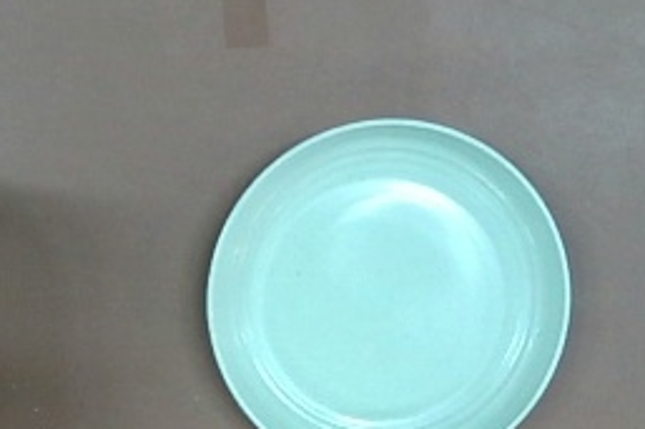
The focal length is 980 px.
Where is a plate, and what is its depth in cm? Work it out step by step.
Position in the image: (390, 279)
Edge pixels: (207, 299), (568, 299)
Span in the image = 568 − 207 = 361 px
Actual span ≈ 20.0 cm
Distance from the camera = focal length × actual span ÷ span in the image = 980 × 20.0 ÷ 361 = 54.3 cm
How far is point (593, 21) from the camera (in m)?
0.535
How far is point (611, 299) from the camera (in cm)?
55.6
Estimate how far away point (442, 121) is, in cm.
54.2
